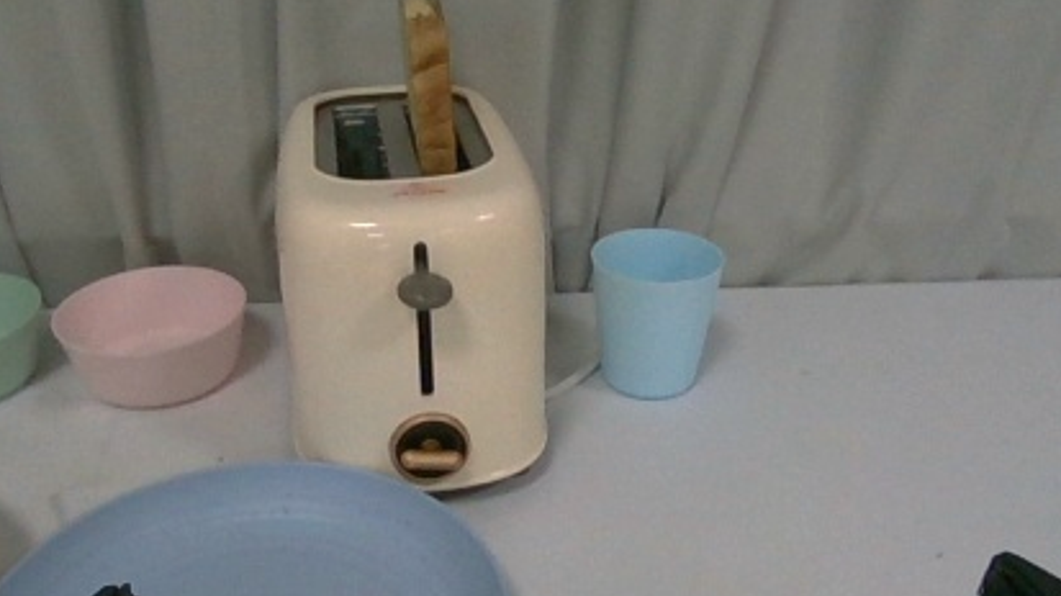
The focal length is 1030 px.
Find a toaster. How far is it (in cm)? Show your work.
Position in the image: (414, 299)
Opposite edges: (281, 287), (543, 287)
Span in pixels = 543 − 281 = 262 px
Real span ≈ 12.7 cm
Depth = focal length × real span / span in pixels = 1030 × 12.7 / 262 = 49.9 cm
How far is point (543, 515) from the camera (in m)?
0.527
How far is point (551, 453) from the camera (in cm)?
57.4
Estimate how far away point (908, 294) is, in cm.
72.6
